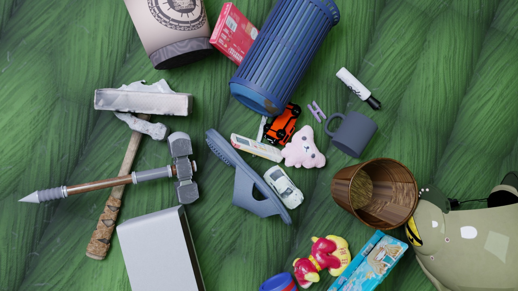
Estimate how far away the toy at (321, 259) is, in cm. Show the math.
Opposite edges: (293, 267), (348, 245)
Actual size parallel to the image plane ≈ 12.8 cm
Size in pixels = √((348 − 293)² + (267 − 245)²) = 59 px
Focal length ≈ 370 px
Depth = focal length × actual size / size in pixels = 370 × 12.8 / 59 = 80.3 cm
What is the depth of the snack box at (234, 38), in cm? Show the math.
Opposite edges: (225, 2), (237, 65)
Actual size parallel to the image plane ≈ 13.4 cm
Size in pixels = √((237 − 225)² + (65 − 2)²) = 64 px
Depth = focal length × actual size / size in pixels = 370 × 13.4 / 64 = 77.5 cm
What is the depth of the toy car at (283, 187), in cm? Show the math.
Opposite edges: (269, 168), (299, 205)
Actual size parallel to the image plane ≈ 10.4 cm
Size in pixels = √((299 − 269)² + (205 − 168)²) = 48 px
Depth = focal length × actual size / size in pixels = 370 × 10.4 / 48 = 80.2 cm
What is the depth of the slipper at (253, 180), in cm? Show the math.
Opposite edges: (206, 131), (289, 224)
Actual size parallel to the image plane ≈ 26.1 cm
Size in pixels = √((289 − 206)² + (224 − 131)²) = 125 px
Depth = focal length × actual size / size in pixels = 370 × 26.1 / 125 = 77.3 cm
